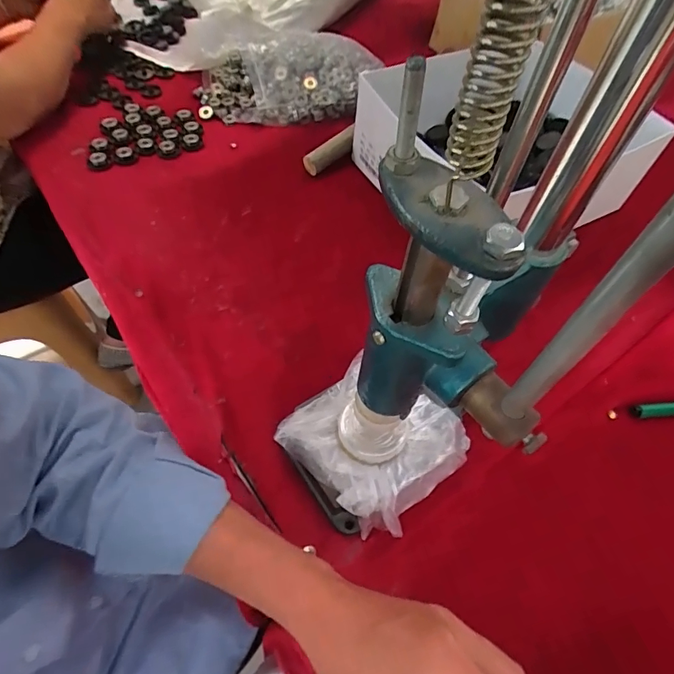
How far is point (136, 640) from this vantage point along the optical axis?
1.317ft

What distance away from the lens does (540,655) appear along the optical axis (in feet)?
1.05

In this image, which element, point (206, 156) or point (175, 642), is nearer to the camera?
point (175, 642)

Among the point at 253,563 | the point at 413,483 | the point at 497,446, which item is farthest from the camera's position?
the point at 497,446

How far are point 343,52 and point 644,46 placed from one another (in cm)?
62.1

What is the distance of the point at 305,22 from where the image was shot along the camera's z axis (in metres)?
0.81

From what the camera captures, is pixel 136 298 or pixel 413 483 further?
pixel 136 298

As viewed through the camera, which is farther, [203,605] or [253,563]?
[203,605]

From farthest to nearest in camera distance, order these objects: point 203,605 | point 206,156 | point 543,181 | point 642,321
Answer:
point 206,156 → point 642,321 → point 203,605 → point 543,181

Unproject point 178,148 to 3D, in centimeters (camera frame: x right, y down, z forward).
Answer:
(-23.1, -27.5, 62.6)

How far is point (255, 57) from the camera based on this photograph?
66.9cm

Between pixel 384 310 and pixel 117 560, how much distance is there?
0.26m

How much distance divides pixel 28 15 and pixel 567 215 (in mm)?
937

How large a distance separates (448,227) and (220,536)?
0.25 meters

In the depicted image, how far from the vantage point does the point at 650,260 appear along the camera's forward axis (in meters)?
0.14

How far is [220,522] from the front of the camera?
0.980 feet

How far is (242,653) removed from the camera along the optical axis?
435 mm

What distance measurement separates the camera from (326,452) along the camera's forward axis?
0.36 metres

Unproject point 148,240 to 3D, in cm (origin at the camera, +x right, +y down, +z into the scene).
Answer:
(-22.7, -11.6, 51.6)

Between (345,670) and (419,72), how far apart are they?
1.003 feet

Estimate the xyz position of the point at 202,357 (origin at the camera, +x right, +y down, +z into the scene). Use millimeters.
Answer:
(-137, 21, 436)

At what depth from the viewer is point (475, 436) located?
395 millimetres

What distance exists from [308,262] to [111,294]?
0.23 metres
